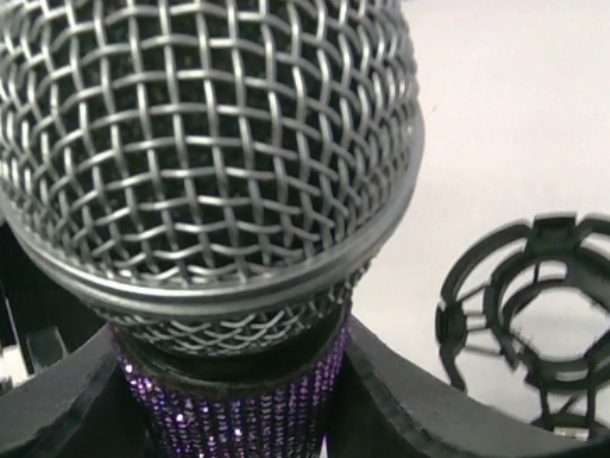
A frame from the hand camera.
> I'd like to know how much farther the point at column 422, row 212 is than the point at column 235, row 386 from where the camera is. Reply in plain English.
The distance from the camera to the point at column 422, row 212 minus the distance to the point at column 235, row 386 comes out to 422mm.
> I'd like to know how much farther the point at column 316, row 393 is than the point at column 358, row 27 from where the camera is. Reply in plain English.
The distance from the camera to the point at column 316, row 393 minus the distance to the point at column 358, row 27 comes out to 35mm.
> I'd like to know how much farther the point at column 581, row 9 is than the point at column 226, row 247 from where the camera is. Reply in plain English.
The distance from the camera to the point at column 581, row 9 minus the distance to the point at column 226, row 247 comes out to 481mm.
